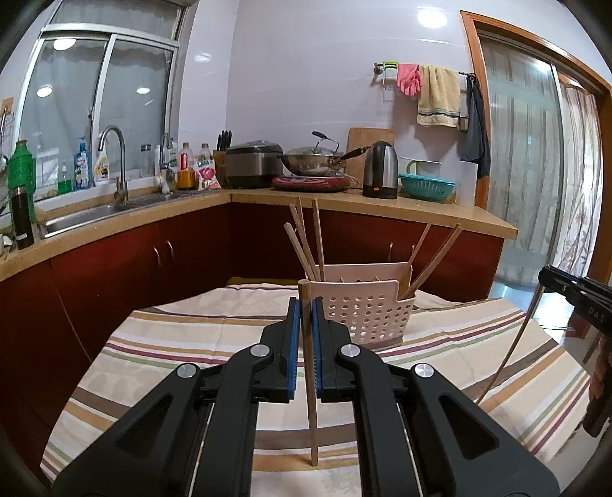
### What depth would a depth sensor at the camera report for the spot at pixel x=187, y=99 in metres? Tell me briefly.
Around 1.170 m.

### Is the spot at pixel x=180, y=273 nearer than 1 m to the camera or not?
yes

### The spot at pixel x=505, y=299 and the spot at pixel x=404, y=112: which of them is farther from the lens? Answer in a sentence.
The spot at pixel x=404, y=112 is the more distant one.

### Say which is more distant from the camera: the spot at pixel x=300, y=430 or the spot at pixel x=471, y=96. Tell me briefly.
Looks like the spot at pixel x=471, y=96.

